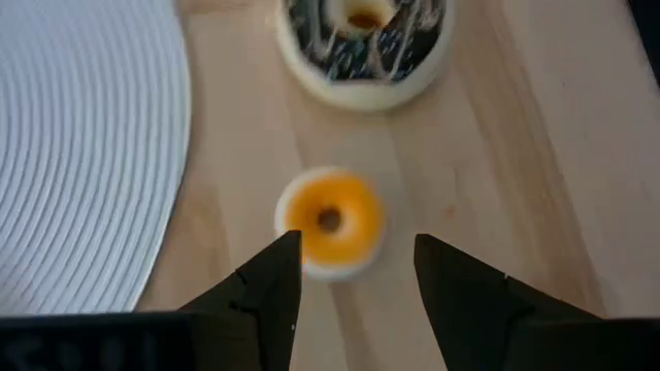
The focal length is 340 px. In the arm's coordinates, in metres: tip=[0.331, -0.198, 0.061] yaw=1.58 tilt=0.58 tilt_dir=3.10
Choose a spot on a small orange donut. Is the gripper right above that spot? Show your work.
Small orange donut: pixel (330, 222)
Spot straight below the gripper: (353, 251)
Offset right in the image ≈ -0.010 m
Offset up in the image ≈ 0.013 m
Image right, in the arm's axes = (cos(yaw), sin(yaw)) = (cos(1.58), sin(1.58)) = (-0.009, 1.000)
Image up, in the arm's axes = (-sin(yaw), cos(yaw)) = (-1.000, -0.009)
Move = offset right · image right + offset up · image up = -0.010 · (-0.009, 1.000) + 0.013 · (-1.000, -0.009) = (-0.013, -0.010) m
Goal = tip + move = (0.331, -0.198) + (-0.013, -0.010) = (0.318, -0.208) m
Distance to move = √((-0.013)² + (-0.010)²) = 0.016 m
Lined up (within 0.02 m)? 0.016 < 0.02, so yes
